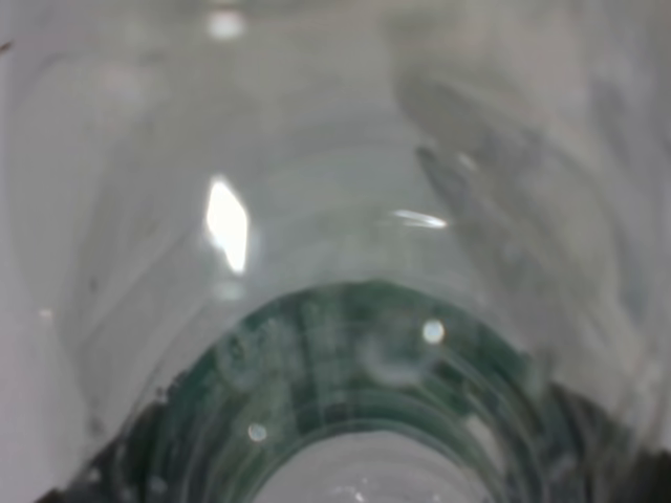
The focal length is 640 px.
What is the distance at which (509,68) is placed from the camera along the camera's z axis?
0.24m

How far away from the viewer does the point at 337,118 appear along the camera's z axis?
0.26 meters

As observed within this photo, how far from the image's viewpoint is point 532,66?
238 mm

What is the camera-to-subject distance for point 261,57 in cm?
25.6

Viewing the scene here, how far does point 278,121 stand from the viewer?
10.00 inches

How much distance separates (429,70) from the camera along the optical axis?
25.1 cm

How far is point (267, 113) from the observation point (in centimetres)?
25.5

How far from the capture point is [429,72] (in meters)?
0.25

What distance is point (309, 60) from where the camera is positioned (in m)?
0.26

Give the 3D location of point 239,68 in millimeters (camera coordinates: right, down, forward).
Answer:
(-38, -72, 255)

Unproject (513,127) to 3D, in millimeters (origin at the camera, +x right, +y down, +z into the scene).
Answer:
(68, -46, 242)
